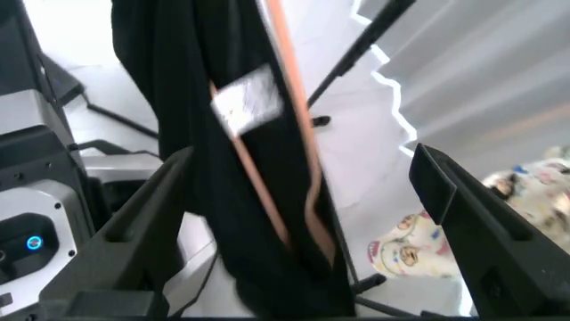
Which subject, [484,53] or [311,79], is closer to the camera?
[484,53]

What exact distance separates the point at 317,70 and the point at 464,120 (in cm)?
65.8

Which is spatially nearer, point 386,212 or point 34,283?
point 34,283

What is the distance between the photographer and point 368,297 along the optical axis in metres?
1.15

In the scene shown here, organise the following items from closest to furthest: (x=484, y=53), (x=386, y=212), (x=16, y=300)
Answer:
(x=16, y=300) → (x=484, y=53) → (x=386, y=212)

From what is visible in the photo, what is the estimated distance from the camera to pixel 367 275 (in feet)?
3.94

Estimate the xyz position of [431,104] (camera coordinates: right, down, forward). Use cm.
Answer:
(64.1, -23.8, 124.2)

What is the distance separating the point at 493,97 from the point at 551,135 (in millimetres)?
210

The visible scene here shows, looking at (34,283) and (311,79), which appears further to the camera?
(311,79)

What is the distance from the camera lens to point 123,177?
2.593ft

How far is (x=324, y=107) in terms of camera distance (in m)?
1.34

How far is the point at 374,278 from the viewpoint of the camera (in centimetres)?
116.0

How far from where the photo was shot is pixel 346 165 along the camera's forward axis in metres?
1.30

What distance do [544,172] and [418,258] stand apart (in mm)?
234

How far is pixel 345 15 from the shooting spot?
1.49 meters

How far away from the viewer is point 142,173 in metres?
0.81

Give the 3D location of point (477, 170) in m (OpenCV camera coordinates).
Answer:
(0.750, 0.041, 1.103)

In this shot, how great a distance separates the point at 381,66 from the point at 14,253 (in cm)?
148.0

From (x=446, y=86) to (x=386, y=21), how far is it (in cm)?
67.5

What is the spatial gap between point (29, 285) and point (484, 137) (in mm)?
1286

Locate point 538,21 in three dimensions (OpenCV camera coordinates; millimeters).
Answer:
(755, -407, 846)

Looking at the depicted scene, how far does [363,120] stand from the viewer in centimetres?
137.2

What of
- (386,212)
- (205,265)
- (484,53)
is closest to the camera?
(205,265)
